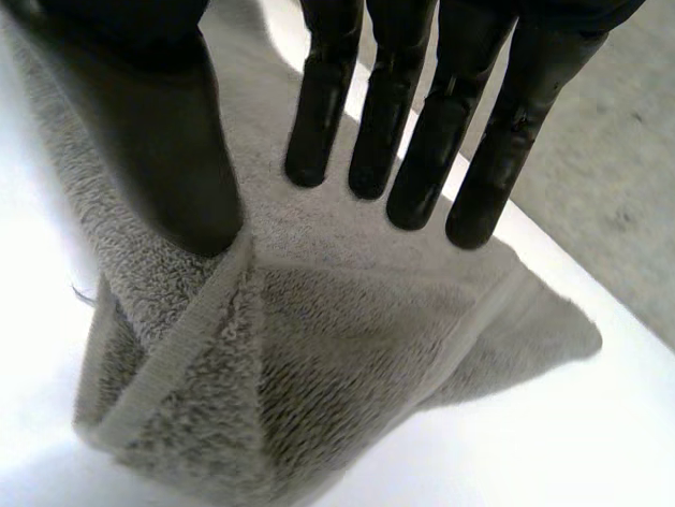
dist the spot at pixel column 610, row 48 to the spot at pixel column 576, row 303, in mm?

308 mm

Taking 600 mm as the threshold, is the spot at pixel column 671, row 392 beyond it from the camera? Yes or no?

no

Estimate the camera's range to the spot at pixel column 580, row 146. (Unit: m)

0.531 m

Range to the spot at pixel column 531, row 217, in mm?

581 mm

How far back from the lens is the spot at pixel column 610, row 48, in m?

0.497 m

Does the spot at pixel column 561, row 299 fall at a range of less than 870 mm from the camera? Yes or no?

yes

